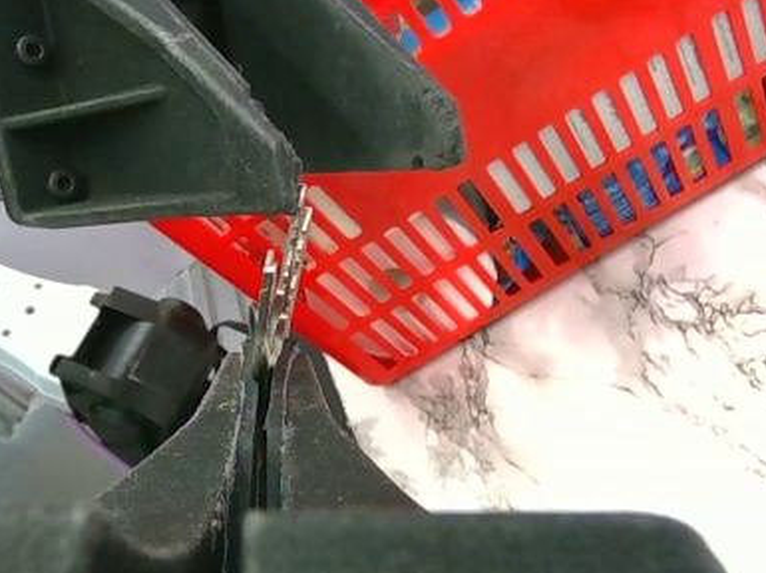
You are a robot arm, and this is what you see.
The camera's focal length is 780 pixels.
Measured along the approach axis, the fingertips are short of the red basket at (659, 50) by 23.4cm.
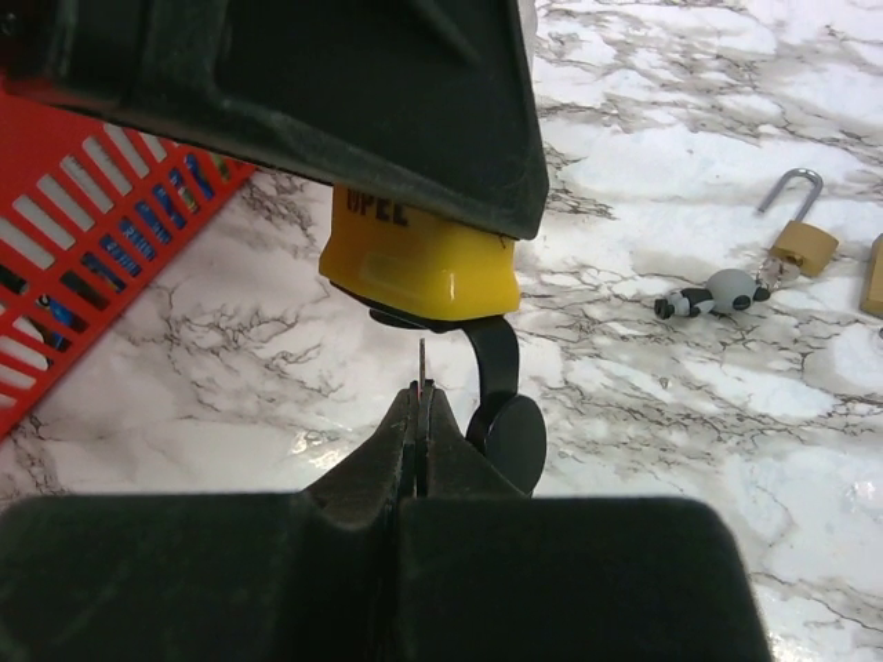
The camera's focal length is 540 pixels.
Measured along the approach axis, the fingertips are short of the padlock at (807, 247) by 15.8cm.
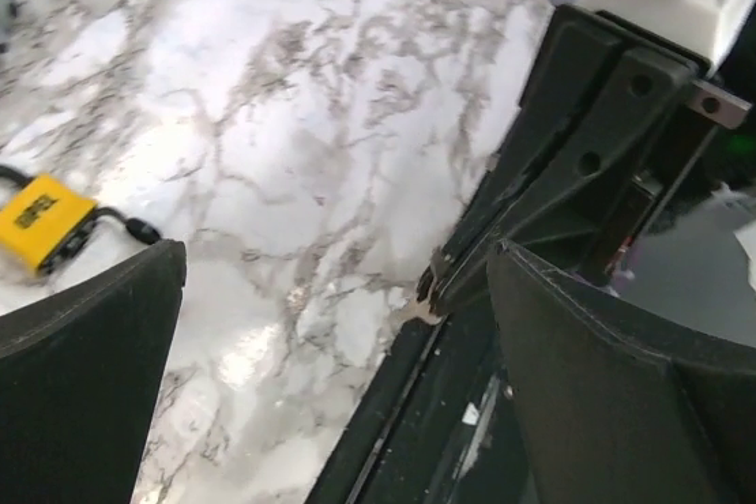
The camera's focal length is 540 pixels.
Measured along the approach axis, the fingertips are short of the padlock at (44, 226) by 8.0cm.
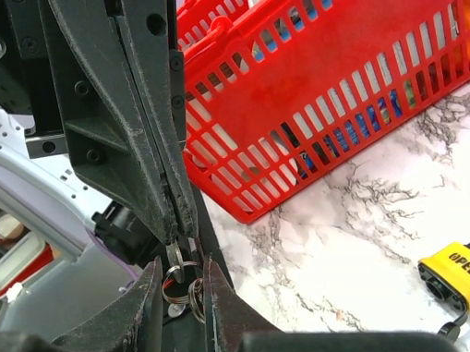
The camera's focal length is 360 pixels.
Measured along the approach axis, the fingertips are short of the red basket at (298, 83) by 28.4cm.
